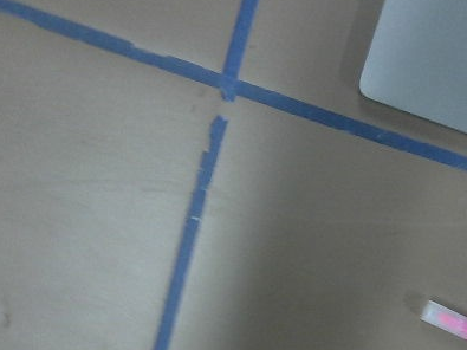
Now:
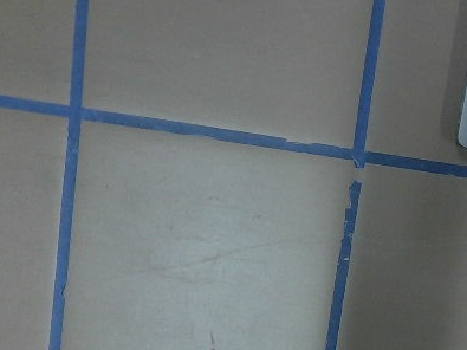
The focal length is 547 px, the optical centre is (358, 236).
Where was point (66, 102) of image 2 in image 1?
out of view
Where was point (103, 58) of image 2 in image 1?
out of view
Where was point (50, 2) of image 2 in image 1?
out of view
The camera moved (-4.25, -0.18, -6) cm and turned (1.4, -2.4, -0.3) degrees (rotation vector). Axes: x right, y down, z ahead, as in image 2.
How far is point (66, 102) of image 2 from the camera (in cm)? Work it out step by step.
In image 1: out of view, so can't triangulate
Depth by eye: about 45.5 cm
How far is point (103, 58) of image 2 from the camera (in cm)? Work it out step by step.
In image 1: out of view, so can't triangulate
Depth by eye: about 45.1 cm
